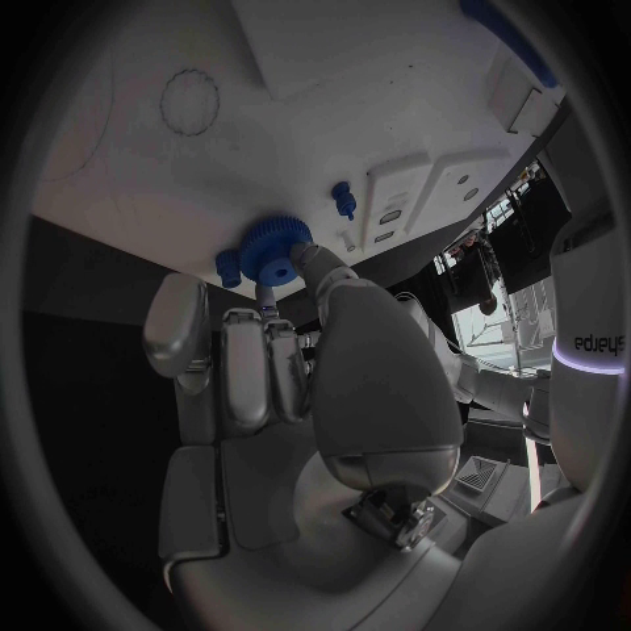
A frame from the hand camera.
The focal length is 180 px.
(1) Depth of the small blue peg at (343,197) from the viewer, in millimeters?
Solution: It's roughly 109 millimeters from the lens.
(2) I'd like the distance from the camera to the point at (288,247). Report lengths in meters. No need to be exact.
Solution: It's 0.13 meters away.
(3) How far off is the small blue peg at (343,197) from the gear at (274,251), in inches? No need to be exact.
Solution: They're about 2 inches apart.
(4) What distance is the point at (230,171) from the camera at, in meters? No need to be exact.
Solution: The camera is 0.07 meters from the point at (230,171).
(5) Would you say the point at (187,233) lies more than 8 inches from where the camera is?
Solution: No.
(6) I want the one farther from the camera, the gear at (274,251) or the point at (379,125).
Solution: The gear at (274,251) is more distant.
